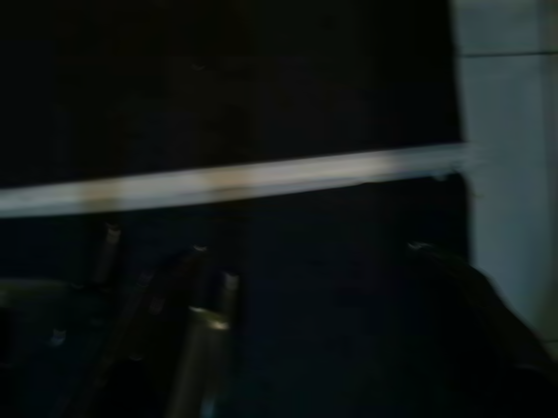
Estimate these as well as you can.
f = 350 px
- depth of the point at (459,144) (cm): 68.8
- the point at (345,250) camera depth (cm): 65.6
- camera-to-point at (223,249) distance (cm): 64.5
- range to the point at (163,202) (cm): 64.4
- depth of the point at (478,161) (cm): 69.1
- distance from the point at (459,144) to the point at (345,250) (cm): 31.2
